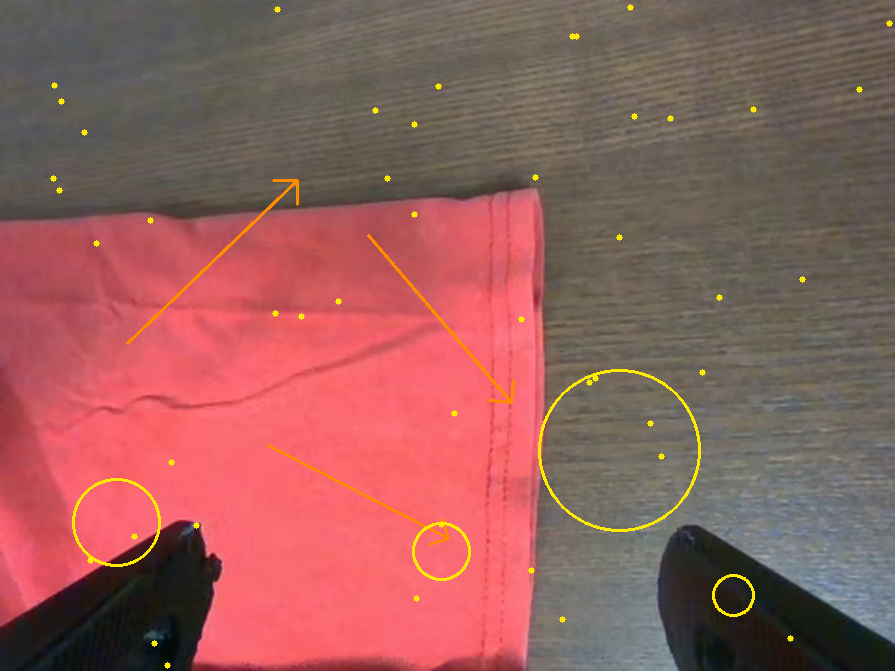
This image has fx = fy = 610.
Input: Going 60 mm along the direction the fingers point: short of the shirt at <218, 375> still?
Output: Yes
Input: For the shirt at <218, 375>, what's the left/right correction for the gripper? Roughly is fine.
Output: Left 80 mm
